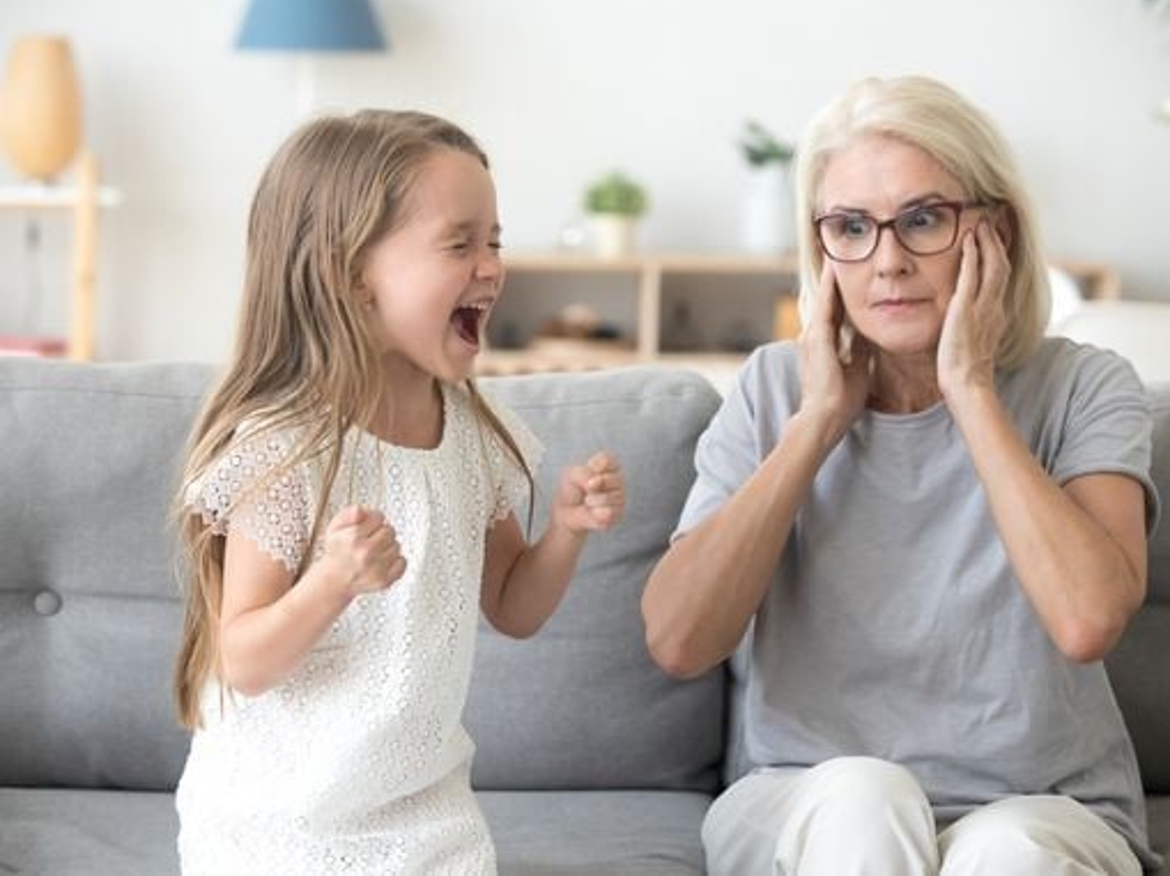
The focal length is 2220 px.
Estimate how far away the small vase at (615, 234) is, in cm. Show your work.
Endpoints: (588, 226), (637, 226)
Physical size ≈ 13.3 cm
Size in pixels = 637 - 588 = 49 px
Distance = focal length * physical size / size in pixels = 2220 * 13.3 / 49 = 602.6 cm
